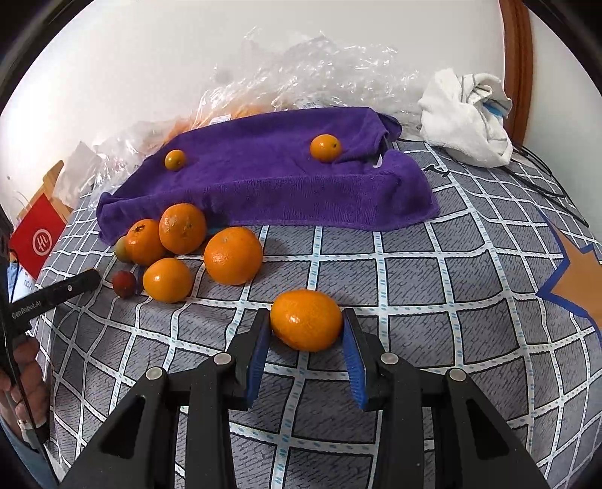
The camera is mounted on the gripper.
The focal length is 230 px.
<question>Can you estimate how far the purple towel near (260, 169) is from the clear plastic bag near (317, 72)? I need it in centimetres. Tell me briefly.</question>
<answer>Around 26 cm.</answer>
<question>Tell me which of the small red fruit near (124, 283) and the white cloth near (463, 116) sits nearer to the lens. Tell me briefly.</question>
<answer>The nearer one is the small red fruit.</answer>
